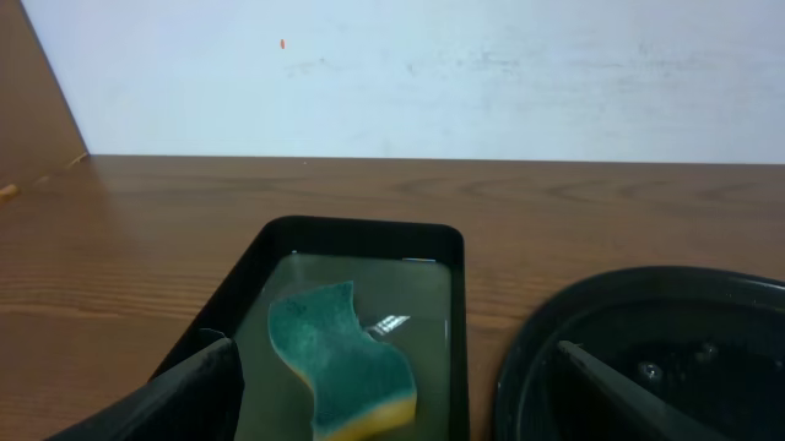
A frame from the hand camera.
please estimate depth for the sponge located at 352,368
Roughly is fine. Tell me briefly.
Maybe 251 mm.
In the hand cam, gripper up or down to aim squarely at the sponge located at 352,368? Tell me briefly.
Down, in its own frame.
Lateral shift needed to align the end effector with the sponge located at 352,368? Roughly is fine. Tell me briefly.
It's 26 mm to the left.
